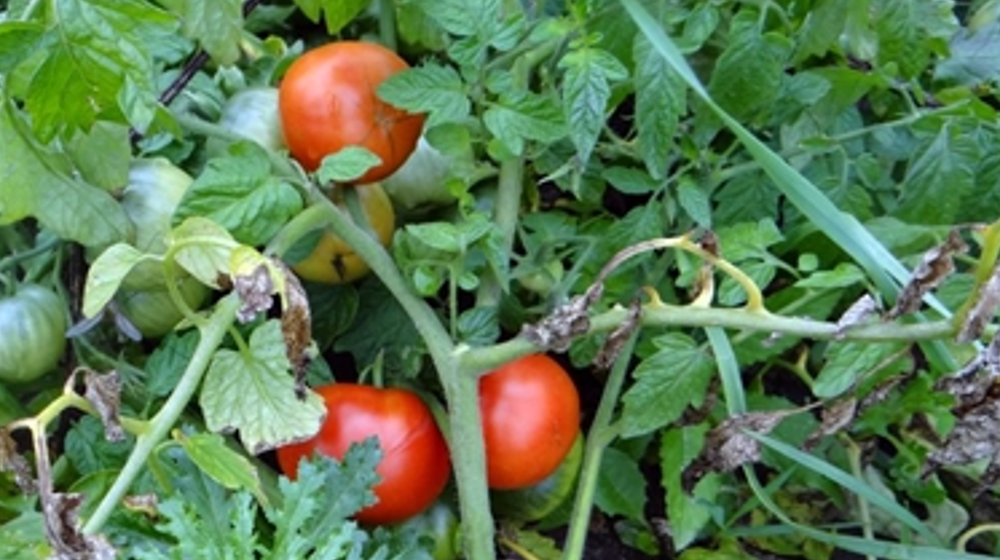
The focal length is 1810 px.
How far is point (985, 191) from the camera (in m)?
0.797
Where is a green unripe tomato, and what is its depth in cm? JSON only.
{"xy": [17, 333], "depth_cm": 76.4}
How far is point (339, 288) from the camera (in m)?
0.820
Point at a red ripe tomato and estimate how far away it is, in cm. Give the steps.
Location: (395, 440)
Opposite edges: (317, 392), (443, 488)
Size in pixels = sqrt((443 - 317)**2 + (488 - 392)**2) = 158 px
Real size ~ 6.7 cm
Depth = focal length * real size / size in pixels = 1810 * 6.7 / 158 = 76.8 cm
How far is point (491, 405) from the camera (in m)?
0.769
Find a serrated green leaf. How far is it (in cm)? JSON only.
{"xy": [33, 183], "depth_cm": 68.1}
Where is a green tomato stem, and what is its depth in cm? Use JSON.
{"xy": [583, 521], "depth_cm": 79.5}
